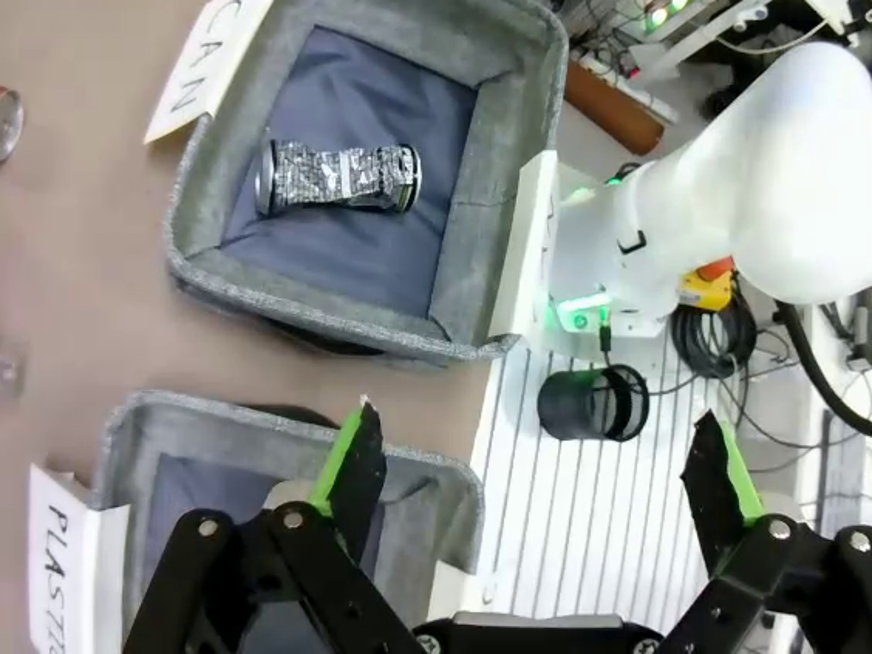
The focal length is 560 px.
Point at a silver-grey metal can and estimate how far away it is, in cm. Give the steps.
Position in the image: (379, 178)
Edge pixels: (255, 178), (421, 178)
Apparent size = 421 - 255 = 166 px
Actual size ≈ 13.3 cm
Distance from the camera = focal length × actual size / apparent size = 560 × 13.3 / 166 = 44.9 cm
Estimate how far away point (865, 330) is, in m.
0.603
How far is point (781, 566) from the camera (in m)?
0.081
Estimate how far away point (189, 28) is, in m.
0.431
